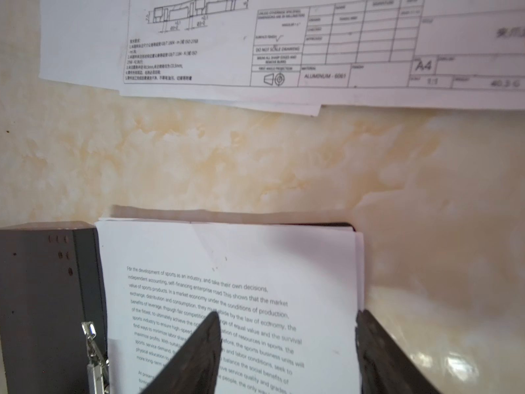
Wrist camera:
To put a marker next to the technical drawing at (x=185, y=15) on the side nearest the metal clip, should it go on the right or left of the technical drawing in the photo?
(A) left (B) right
A
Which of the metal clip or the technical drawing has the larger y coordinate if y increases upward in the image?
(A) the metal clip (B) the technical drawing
B
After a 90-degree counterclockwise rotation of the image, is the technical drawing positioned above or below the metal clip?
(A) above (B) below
A
